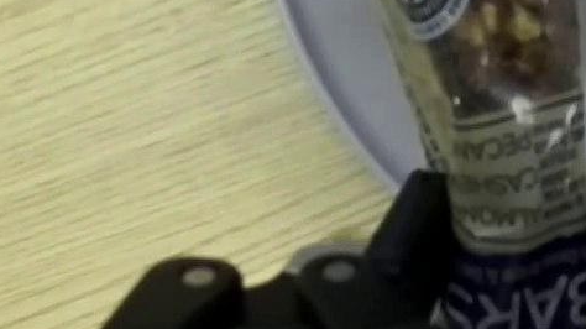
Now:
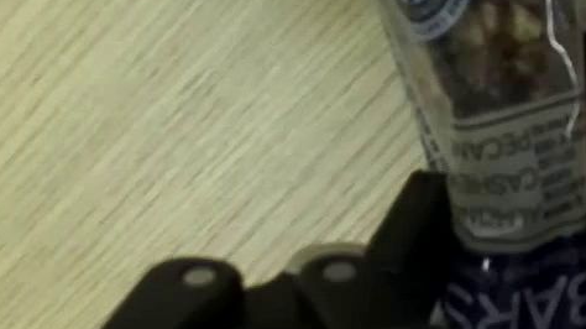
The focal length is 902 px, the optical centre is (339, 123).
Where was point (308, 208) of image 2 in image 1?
[100, 311]
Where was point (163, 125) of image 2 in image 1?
[10, 205]
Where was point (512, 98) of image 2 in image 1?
moved
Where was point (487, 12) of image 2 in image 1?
moved
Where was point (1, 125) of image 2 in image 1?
out of view
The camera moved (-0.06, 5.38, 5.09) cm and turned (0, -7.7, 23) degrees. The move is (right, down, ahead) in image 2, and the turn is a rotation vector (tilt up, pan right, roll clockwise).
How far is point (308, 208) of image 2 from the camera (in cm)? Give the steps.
In image 1: (100, 311)
Lens distortion: small
Corrected for the turn = (100, 311) rotated by (0, 7.7, -23) degrees = (312, 360)
Parallax in y = 360 - 208 = 152 px
Pixels from centre = 360 - 123 = 237 px
Depth = (focal length * move down - pixels from centre * move ahead) / parallax = (902 * 5.38 - 237 * 5.09) / 152 = (4852.76 - 1206.33) / 152 = 3646.43 / 152 = 24.0 cm
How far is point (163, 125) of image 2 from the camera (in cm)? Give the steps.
In image 1: (10, 205)
Lens distortion: small
Corrected for the turn = (10, 205) rotated by (0, 7.7, -23) degrees = (194, 296)
Parallax in y = 296 - 125 = 171 px
Pixels from centre = 296 - 123 = 173 px
Depth = (focal length * move down - pixels from centre * move ahead) / parallax = (902 * 5.38 - 173 * 5.09) / 171 = (4852.76 - 880.57) / 171 = 3972.19 / 171 = 23.2 cm
